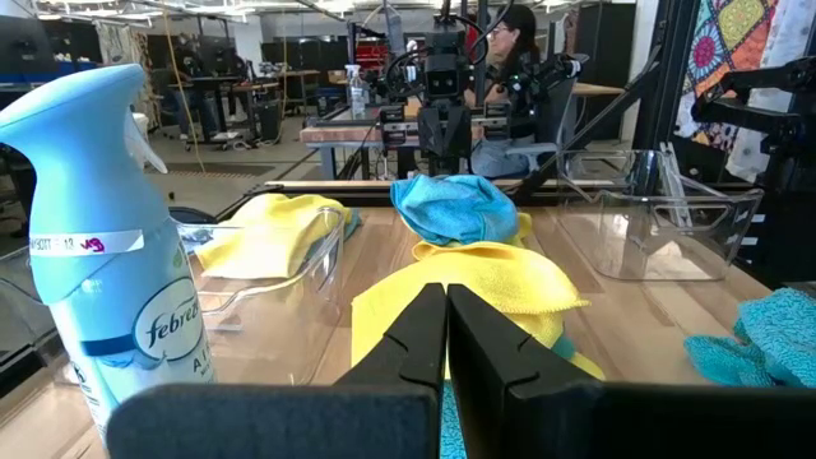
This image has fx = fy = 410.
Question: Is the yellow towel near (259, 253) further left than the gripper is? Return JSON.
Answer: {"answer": true}

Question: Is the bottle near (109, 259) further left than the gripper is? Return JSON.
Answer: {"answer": true}

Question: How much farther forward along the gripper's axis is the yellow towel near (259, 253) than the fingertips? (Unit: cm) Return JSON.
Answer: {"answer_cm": 37.5}

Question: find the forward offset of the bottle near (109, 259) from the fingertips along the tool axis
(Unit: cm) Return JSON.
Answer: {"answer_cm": 5.8}

